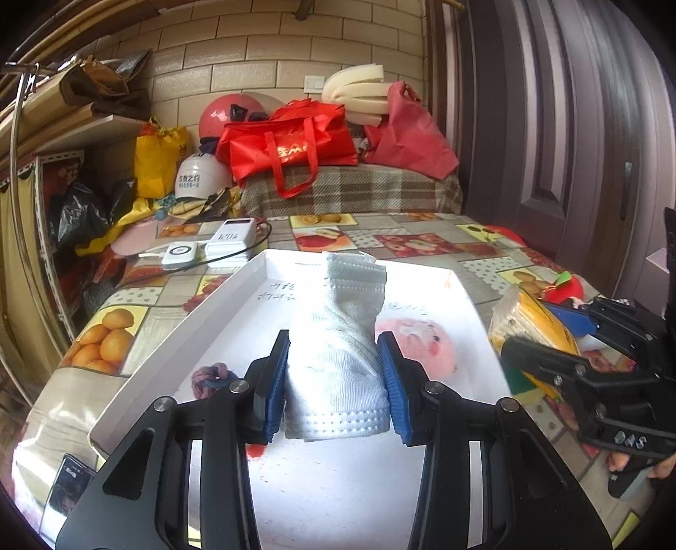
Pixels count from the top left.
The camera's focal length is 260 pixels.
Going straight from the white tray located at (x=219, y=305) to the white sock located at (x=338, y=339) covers 18.7 centimeters.
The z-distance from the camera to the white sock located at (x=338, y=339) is 9.8 centimeters.
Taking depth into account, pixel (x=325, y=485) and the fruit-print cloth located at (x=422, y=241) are 47.5 centimeters apart.
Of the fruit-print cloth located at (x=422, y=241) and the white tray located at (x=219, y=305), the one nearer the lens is the white tray.
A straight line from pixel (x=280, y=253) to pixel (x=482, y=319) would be 27.1 centimeters long.
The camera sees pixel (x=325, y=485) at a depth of 11.7 centimeters.
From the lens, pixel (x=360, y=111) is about 74.4 centimeters away.
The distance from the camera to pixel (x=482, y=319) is 27.9 centimeters.
